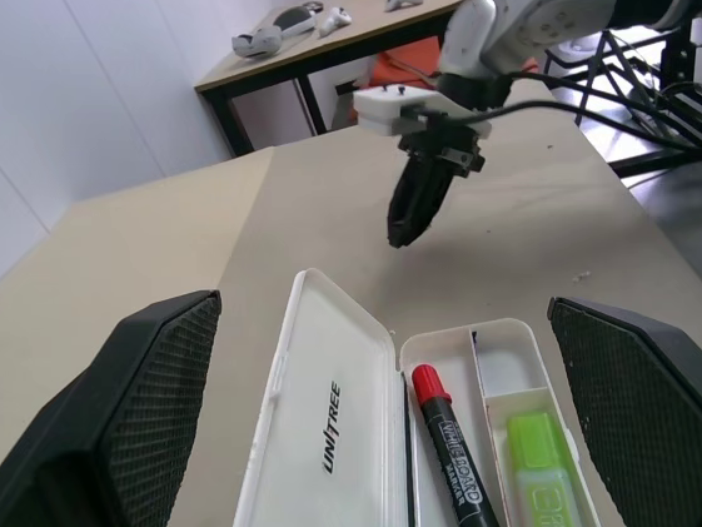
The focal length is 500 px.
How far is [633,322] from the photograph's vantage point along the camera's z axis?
7.7 centimetres

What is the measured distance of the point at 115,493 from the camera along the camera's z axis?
0.059 meters

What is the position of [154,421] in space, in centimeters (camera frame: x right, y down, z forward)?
(-2.7, 2.2, 6.8)

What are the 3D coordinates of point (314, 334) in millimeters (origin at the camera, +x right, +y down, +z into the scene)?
(-19, 37, 257)

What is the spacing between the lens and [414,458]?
0.263 metres

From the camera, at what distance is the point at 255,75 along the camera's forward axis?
1262mm

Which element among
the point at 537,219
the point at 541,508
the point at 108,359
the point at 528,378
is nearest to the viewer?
the point at 108,359

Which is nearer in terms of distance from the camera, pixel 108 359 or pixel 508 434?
pixel 108 359

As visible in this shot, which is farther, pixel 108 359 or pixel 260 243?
pixel 260 243

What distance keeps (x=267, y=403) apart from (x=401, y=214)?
0.230 m

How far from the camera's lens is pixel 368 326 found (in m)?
0.298

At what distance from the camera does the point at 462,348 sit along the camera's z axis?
31.6cm

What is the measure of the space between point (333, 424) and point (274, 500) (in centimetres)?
5.6

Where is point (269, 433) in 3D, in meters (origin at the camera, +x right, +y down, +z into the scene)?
(-0.032, 0.067, 0.193)

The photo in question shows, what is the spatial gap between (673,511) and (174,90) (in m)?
1.218

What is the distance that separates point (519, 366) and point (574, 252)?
11.9 centimetres

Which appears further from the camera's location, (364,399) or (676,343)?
(364,399)

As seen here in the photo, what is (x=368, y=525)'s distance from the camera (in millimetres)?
214

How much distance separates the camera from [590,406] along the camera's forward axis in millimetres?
86

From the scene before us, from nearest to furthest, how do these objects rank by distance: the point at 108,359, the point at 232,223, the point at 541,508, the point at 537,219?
1. the point at 108,359
2. the point at 541,508
3. the point at 537,219
4. the point at 232,223

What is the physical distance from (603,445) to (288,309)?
0.184 meters

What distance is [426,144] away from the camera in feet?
1.172

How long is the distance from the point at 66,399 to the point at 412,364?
263 millimetres
